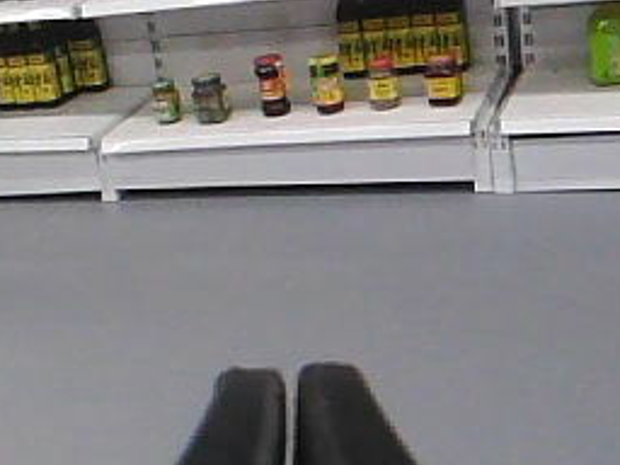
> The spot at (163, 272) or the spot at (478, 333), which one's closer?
the spot at (478, 333)
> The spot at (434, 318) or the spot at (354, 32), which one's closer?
the spot at (434, 318)
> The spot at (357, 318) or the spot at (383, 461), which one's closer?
the spot at (383, 461)
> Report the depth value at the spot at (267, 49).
approximately 2.88 metres
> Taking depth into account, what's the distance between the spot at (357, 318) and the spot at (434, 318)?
approximately 0.13 metres
